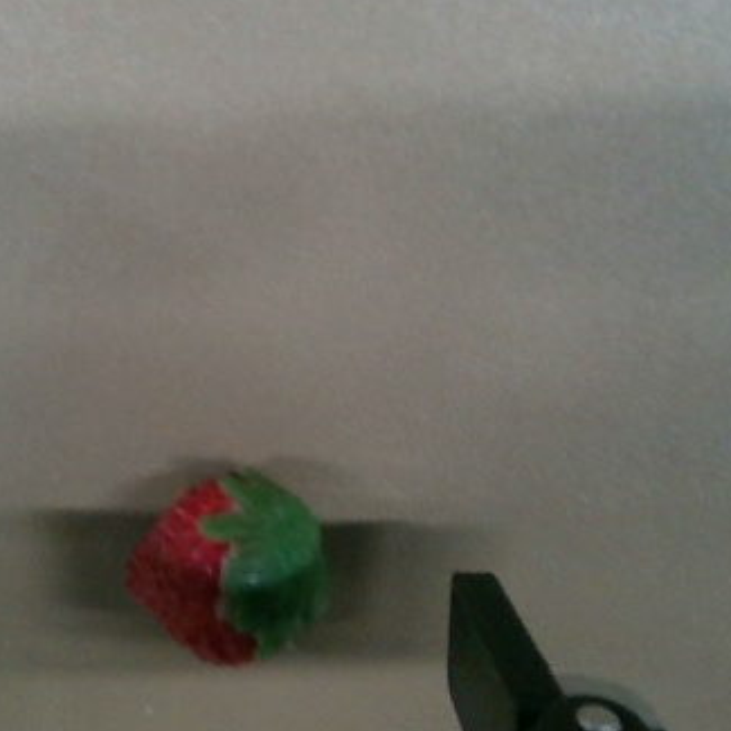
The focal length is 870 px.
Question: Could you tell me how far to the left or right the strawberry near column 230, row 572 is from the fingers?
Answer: right: 7 mm

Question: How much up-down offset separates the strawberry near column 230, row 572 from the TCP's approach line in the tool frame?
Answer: up: 17 mm

